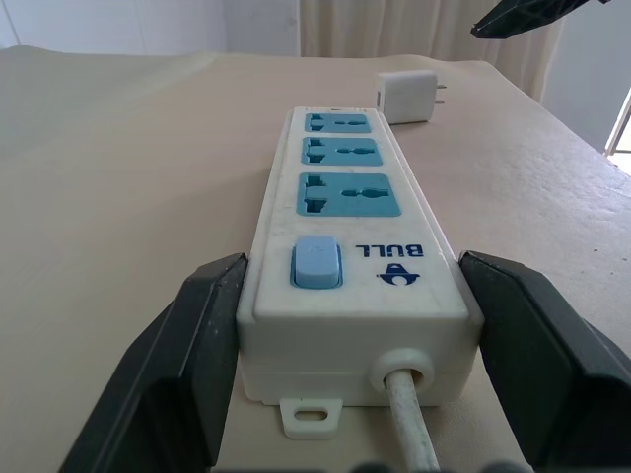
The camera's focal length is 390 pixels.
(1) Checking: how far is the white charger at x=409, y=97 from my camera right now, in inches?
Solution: 11.9 in
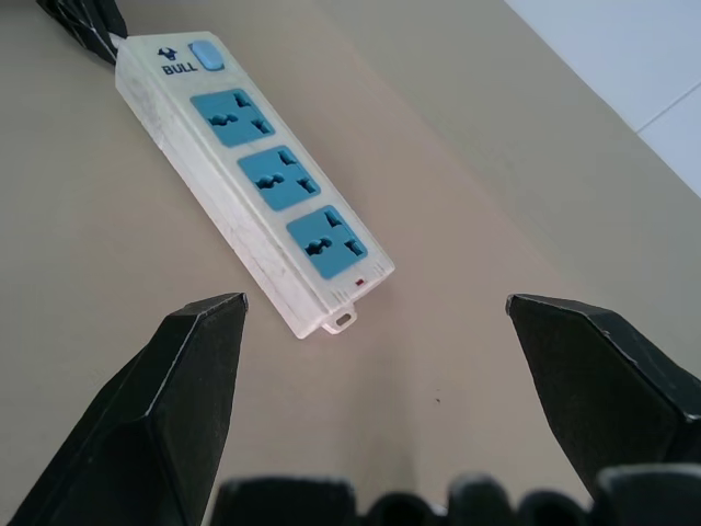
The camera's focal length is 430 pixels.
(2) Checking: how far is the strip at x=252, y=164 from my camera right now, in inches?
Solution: 8.4 in
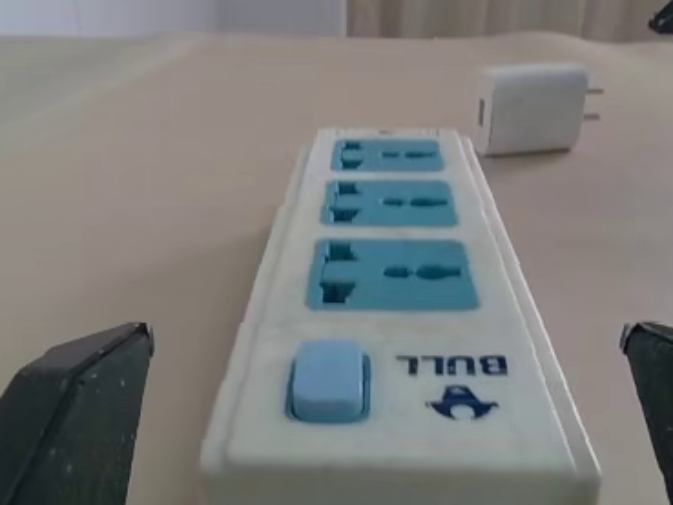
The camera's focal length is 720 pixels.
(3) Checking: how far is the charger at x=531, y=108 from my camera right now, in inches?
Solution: 12.8 in
